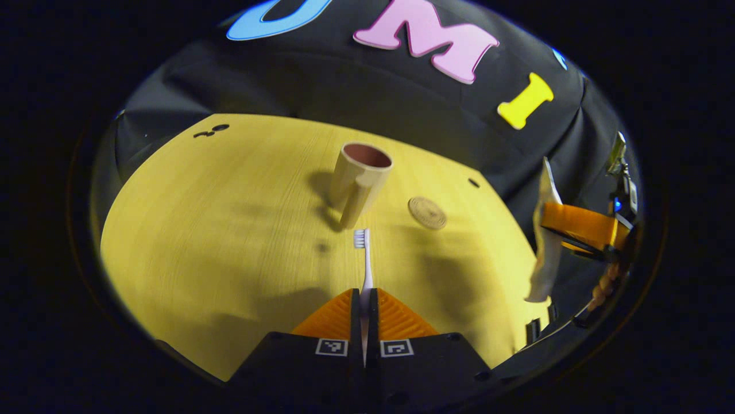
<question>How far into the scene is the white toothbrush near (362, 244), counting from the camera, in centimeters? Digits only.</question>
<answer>15.9</answer>
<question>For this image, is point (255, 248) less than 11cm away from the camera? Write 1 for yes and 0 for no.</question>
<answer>0</answer>
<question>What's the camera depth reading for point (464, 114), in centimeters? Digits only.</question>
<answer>42.4</answer>
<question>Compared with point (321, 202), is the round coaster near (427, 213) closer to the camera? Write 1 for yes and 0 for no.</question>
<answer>0</answer>
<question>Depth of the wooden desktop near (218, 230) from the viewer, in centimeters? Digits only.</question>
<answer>18.3</answer>
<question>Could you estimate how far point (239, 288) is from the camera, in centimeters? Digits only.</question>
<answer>14.9</answer>
